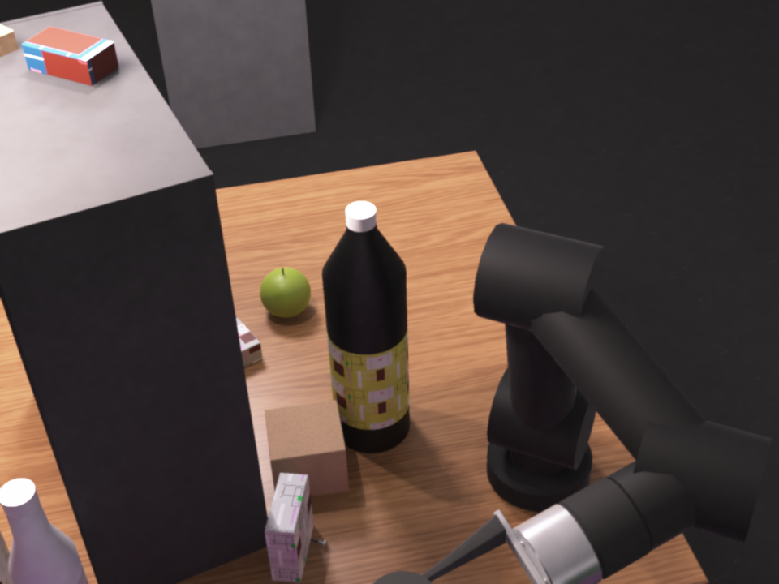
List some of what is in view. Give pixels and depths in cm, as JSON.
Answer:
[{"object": "box", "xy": [71, 56], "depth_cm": 94.3}]

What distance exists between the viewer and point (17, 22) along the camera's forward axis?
1056 mm

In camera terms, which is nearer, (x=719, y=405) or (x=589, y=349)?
(x=589, y=349)

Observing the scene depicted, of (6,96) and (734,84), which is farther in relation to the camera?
(734,84)

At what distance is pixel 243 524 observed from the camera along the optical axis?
3.613 feet

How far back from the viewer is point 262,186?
5.443ft

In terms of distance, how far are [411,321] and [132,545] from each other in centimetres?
50.2

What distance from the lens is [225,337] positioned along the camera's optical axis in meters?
0.943

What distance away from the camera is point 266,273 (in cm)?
149.4

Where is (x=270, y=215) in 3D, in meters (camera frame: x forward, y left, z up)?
(1.599, 0.176, 0.114)

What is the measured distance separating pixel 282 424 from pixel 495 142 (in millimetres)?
2034

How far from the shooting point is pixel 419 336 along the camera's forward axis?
138.7cm

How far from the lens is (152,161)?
0.858 meters

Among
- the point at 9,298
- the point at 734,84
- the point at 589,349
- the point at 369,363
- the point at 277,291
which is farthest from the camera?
the point at 734,84

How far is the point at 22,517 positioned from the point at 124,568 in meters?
0.180

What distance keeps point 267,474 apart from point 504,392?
29.2cm

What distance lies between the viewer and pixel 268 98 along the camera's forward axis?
3.049 metres

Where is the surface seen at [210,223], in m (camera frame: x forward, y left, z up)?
(0.866, 0.144, 0.055)
